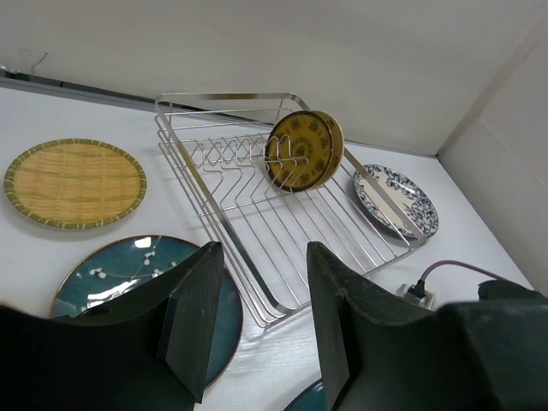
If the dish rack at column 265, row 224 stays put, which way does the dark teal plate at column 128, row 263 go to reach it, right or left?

right

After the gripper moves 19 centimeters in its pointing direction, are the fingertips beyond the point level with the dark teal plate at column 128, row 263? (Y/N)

Y

